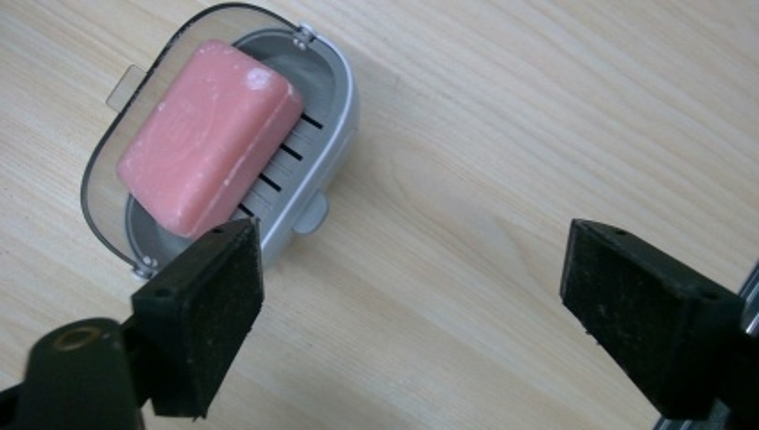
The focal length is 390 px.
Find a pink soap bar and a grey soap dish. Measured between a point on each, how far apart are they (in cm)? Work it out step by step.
Pink soap bar: pixel (224, 115), depth ≈ 15.6 cm
Grey soap dish: pixel (285, 199), depth ≈ 15.3 cm
Offset in the image plane ≈ 4.2 cm
Depth offset = 15.6 − 15.3 = 0.3 cm
Straight-line distance = √(offset in the image plane² + depth offset²) = √(4.2² + 0.3²) = 4.2 cm
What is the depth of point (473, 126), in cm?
22.0
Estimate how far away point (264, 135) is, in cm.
16.0
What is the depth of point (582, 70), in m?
0.221
